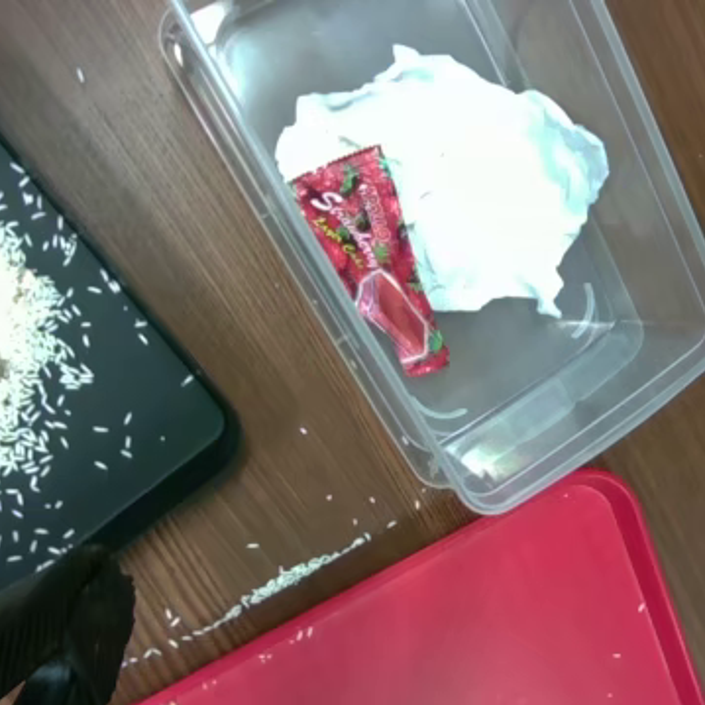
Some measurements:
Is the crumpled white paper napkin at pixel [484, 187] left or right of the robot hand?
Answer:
Right
